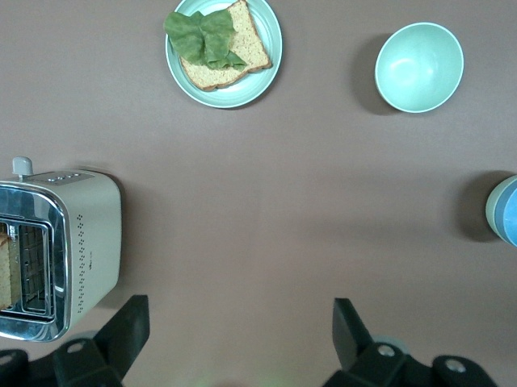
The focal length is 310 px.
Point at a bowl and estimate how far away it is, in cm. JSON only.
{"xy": [418, 66], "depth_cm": 52.9}
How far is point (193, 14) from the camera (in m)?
0.53
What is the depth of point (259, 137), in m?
0.58
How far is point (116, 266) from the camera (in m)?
0.61
